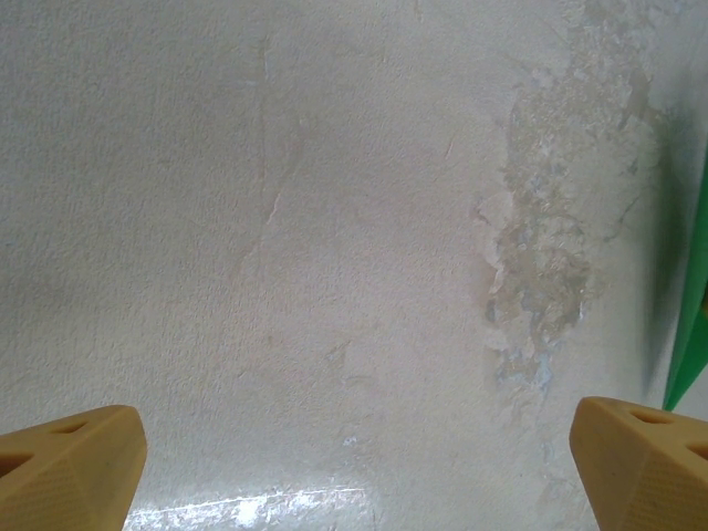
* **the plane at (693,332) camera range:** 0.26 m.
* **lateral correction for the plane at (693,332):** Right.
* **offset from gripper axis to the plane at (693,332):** Right: 0.20 m / down: 0.08 m.
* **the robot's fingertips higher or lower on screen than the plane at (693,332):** Lower.
